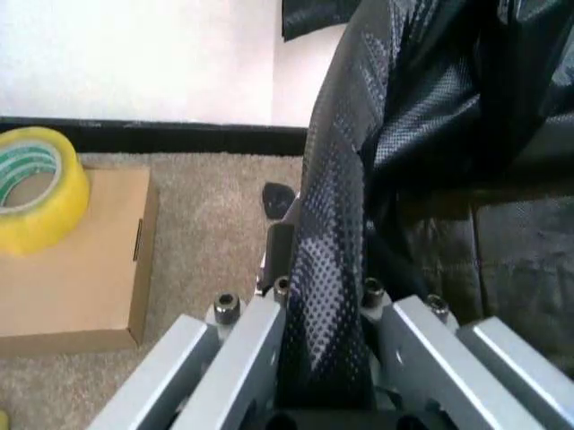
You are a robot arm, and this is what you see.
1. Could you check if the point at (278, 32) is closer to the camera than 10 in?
no
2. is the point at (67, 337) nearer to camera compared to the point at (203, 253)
yes
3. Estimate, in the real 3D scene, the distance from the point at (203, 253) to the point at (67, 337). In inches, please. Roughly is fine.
7
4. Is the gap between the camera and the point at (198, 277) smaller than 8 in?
no
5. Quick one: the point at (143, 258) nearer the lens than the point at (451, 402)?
no
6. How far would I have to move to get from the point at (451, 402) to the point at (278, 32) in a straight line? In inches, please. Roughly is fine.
17
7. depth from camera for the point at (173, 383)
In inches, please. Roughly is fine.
3
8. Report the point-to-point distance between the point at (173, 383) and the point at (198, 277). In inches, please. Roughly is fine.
15
